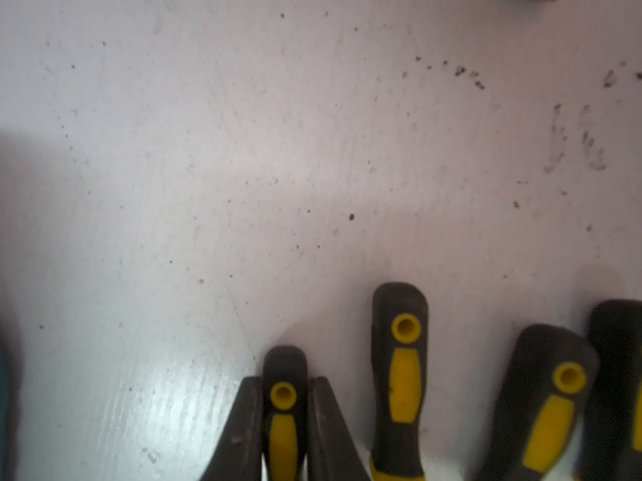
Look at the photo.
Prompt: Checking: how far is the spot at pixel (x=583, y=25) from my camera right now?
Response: The spot at pixel (x=583, y=25) has a depth from the camera of 10.1 cm.

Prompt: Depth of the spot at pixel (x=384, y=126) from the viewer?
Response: Judging by eye, the spot at pixel (x=384, y=126) is 9.8 cm from the camera.

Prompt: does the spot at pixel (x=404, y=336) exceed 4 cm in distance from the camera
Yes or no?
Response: Yes

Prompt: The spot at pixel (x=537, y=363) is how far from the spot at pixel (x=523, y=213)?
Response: The spot at pixel (x=537, y=363) lies at a distance from the spot at pixel (x=523, y=213) of about 4.5 cm.

